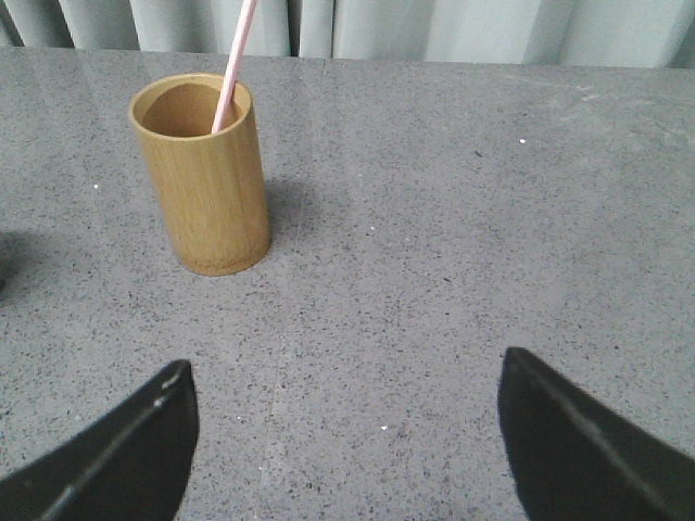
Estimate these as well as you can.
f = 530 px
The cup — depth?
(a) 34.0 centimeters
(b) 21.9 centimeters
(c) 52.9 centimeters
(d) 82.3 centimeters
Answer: a
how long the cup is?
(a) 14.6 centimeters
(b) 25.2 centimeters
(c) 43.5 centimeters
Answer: a
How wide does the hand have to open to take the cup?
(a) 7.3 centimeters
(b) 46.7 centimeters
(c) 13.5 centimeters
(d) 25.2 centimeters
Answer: a
